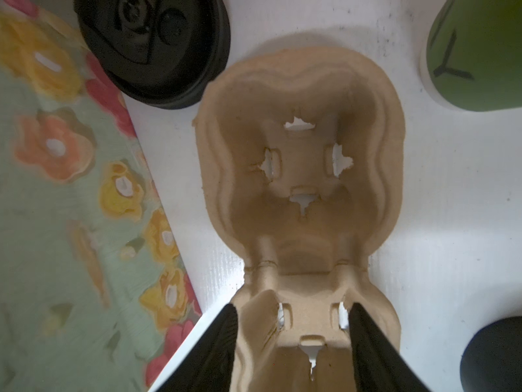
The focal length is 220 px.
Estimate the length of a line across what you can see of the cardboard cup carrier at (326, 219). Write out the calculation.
True size ≈ 10.1 cm
Edges: (210, 219), (397, 219)
Size in pixels = 397 − 210 = 187 px
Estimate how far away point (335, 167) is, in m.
0.153
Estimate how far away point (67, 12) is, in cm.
13.7
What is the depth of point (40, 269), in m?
0.095
